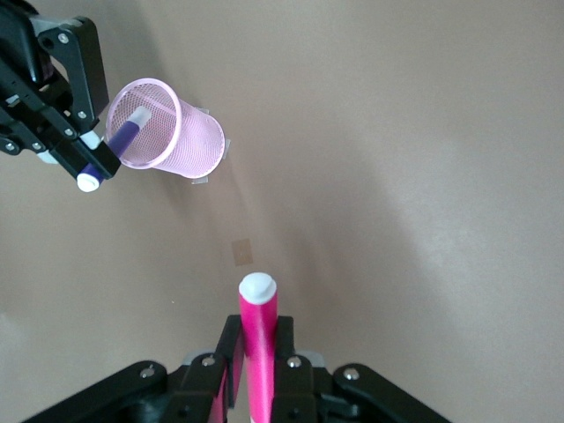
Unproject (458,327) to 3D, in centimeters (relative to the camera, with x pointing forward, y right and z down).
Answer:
(33.1, 17.0, 11.2)

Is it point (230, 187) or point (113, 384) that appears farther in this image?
point (230, 187)

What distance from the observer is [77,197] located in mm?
482

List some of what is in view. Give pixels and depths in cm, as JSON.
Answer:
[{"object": "purple pen", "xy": [124, 136], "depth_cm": 32.2}, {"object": "pink pen", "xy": [257, 338], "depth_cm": 14.2}]

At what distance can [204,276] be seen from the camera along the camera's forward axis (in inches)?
16.40

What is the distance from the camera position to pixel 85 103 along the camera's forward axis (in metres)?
0.24

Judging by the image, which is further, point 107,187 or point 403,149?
point 107,187

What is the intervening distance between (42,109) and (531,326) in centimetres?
44.8

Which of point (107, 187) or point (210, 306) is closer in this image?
point (210, 306)

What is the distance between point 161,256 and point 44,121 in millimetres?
219

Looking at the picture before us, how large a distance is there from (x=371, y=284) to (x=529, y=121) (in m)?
0.22

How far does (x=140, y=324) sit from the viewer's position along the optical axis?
17.41 inches

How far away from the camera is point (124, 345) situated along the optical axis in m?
0.45

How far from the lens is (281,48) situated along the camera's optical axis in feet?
1.30

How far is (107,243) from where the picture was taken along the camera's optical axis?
1.520ft

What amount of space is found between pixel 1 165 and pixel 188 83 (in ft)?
1.15

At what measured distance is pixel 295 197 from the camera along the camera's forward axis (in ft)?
1.26

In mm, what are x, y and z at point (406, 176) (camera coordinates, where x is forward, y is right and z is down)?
(350, 126, -37)
